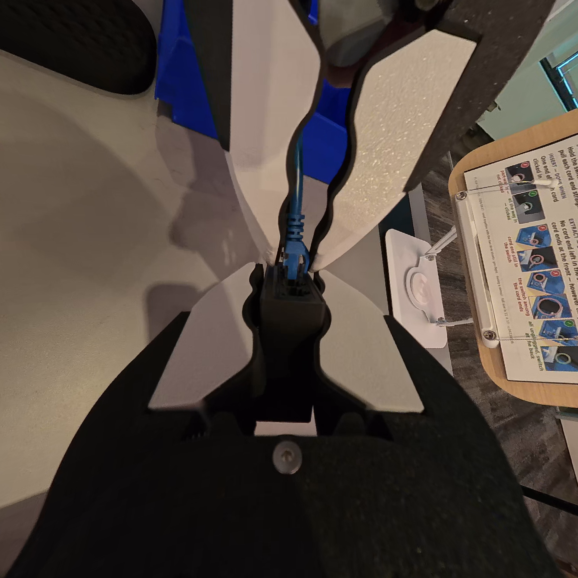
Along the camera's viewing axis, the spot at x=545, y=447 is 2.37 m out.
The picture puts the spot at x=556, y=94 at a depth of 2.99 m.
As far as I can tell, the spot at x=522, y=119 is 3.28 m from the camera.
The spot at x=41, y=10 is farther from the camera than the spot at x=393, y=328 by 0.13 m.
Of the spot at x=234, y=234 and the spot at x=428, y=490, nearest the camera position is the spot at x=428, y=490.
The straight-line distance between the spot at x=393, y=328 and the spot at x=234, y=234 is 0.25 m.
